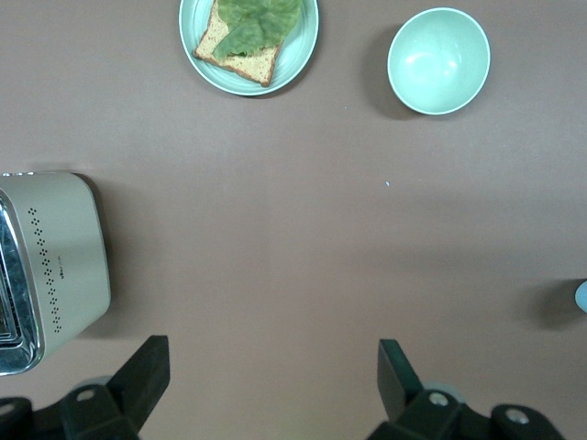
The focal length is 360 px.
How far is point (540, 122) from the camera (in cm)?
52.8
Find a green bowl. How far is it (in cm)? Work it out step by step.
Location: (438, 57)
Opposite edges: (388, 60), (489, 60)
Apparent size = 489 - 388 = 101 px
Physical size ≈ 13.2 cm
Depth = focal length × physical size / apparent size = 360 × 13.2 / 101 = 47.0 cm
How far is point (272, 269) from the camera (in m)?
0.588
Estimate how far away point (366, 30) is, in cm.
51.5
